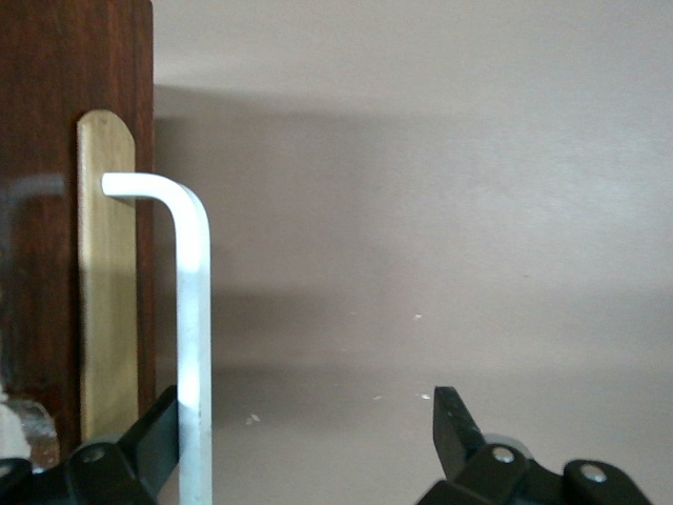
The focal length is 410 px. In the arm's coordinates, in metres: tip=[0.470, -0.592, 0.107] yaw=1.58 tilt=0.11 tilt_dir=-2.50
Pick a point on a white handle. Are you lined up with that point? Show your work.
White handle: at (192, 231)
Spot straight below the gripper: (336, 347)
Gap right in the picture ≈ -0.033 m
Gap up in the picture ≈ 0.071 m
Picture right, in the arm's axes = (cos(yaw), sin(yaw)) = (cos(1.58), sin(1.58)) = (-0.009, 1.000)
Picture up, in the arm's axes = (-sin(yaw), cos(yaw)) = (-1.000, -0.009)
Move = gap right * picture right + gap up * picture up = -0.033 * (-0.009, 1.000) + 0.071 * (-1.000, -0.009) = (-0.071, -0.034) m
Goal = tip + move = (0.470, -0.592) + (-0.071, -0.034) = (0.399, -0.626) m
Length of the move = sqrt((-0.071)^2 + (-0.034)^2) = 0.079 m
Lined up (within 0.02 m)? 0.079 >= 0.02, so no
